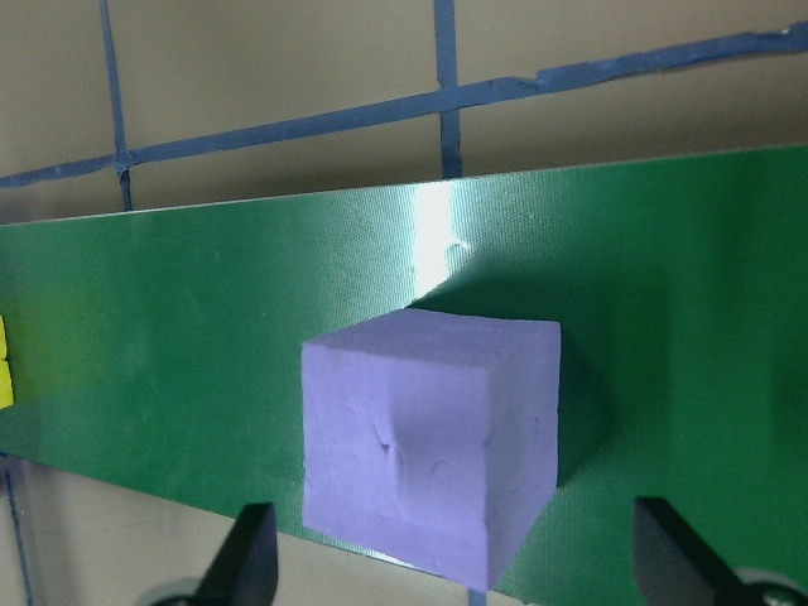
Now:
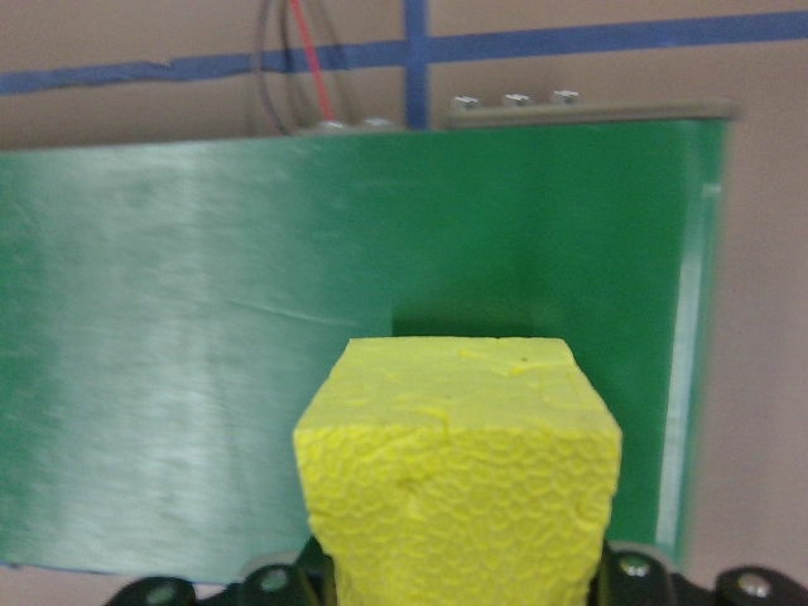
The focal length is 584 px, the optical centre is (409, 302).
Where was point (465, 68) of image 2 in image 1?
out of view
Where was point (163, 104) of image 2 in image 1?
[770, 82]
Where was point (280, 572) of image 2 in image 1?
on the gripper
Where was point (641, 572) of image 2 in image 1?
on the gripper
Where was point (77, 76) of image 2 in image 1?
[649, 61]
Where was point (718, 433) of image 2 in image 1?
out of view
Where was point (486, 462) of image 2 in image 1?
out of view
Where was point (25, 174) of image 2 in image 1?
[756, 177]
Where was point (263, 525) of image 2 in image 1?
out of view
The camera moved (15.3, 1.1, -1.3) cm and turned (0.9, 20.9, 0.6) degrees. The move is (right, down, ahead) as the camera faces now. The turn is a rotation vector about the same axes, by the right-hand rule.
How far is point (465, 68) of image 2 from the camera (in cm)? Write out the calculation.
Match in image 1: out of view, so can't triangulate
Estimated depth ≈ 23.3 cm
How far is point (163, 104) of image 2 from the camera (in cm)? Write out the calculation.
Match in image 1: (770, 82)
Lens distortion: small
Corrected for the turn = (770, 82) rotated by (-0.9, -20.9, -0.6) degrees = (518, 119)
Parallax in x = 518 - 163 = 355 px
Pixels from centre = 518 - 409 = 109 px
Depth = (focal length · move right - pixels from centre · move ahead) / parallax = (584 · 15.3 - 109 · (-1.3)) / 355 = (8935.2 - (-141.7)) / 355 = 9076.9 / 355 = 25.6 cm
